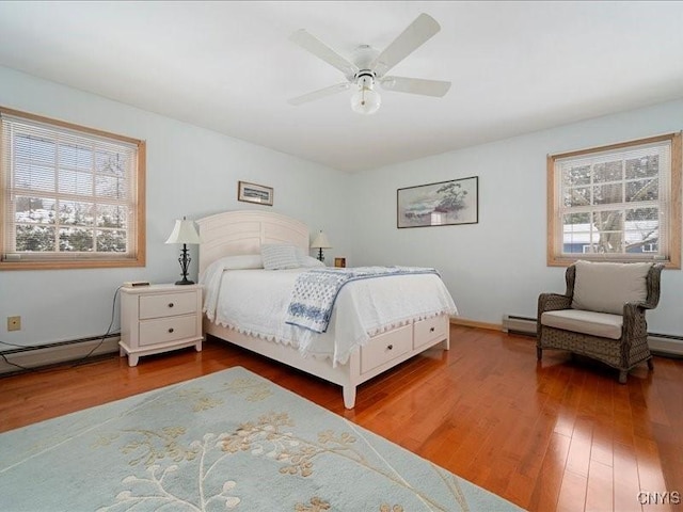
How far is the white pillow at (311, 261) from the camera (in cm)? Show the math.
Edge pixels: (299, 262), (323, 262)
Actual size: about 32.1 cm
Apparent size = 323 - 299 = 24 px
Focal length: about 300 px
Depth = focal length * actual size / apparent size = 300 * 32.1 / 24 = 401.2 cm
